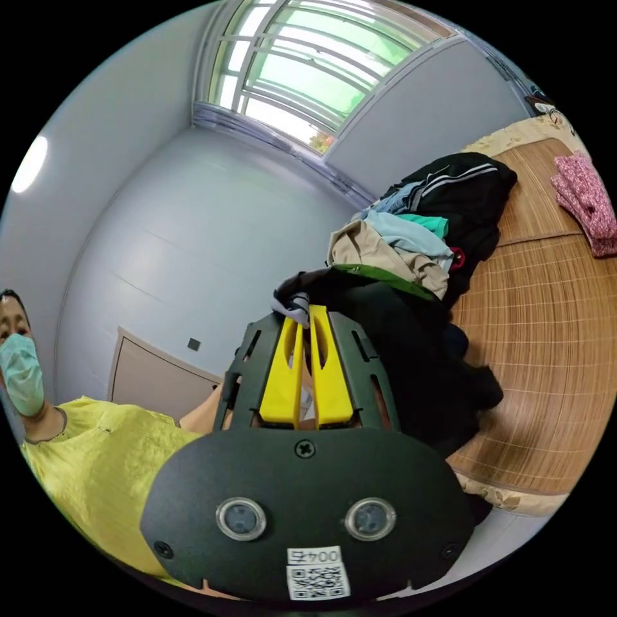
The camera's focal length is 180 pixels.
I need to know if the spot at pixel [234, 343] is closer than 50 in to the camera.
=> no
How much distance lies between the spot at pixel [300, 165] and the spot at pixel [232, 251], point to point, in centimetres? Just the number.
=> 186.2
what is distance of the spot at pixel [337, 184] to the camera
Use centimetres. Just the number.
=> 246.0
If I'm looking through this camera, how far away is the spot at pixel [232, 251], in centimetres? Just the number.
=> 210.4
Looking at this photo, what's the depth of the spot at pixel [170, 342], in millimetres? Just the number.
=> 1796
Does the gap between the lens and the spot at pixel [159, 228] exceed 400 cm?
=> no
